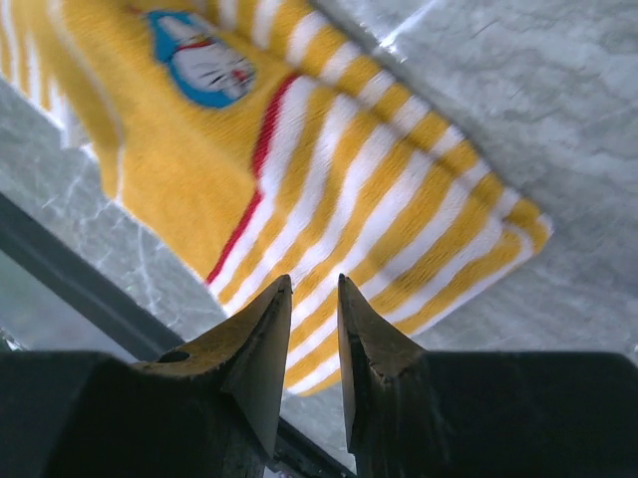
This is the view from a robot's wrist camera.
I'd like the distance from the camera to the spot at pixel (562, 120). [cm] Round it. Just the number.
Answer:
13
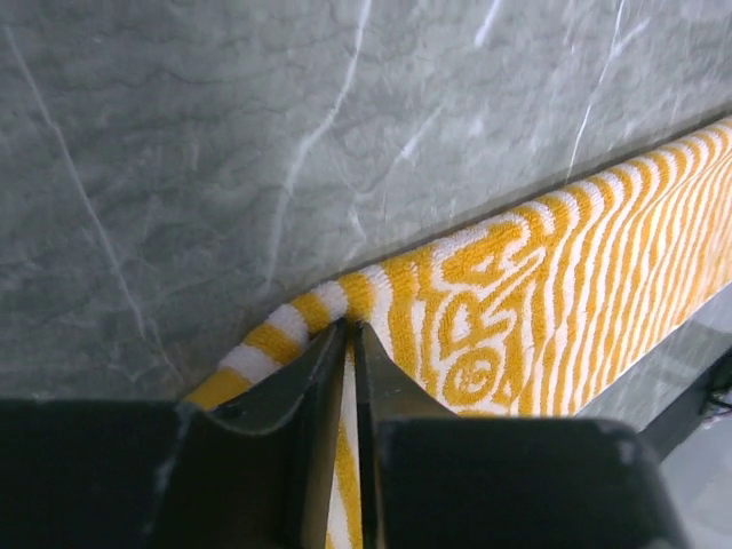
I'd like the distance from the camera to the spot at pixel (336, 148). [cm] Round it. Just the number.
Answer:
13
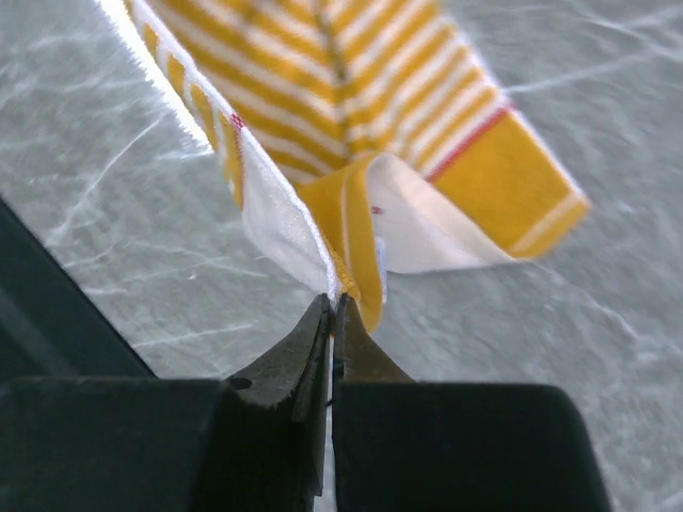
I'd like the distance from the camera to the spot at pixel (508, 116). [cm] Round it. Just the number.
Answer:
27
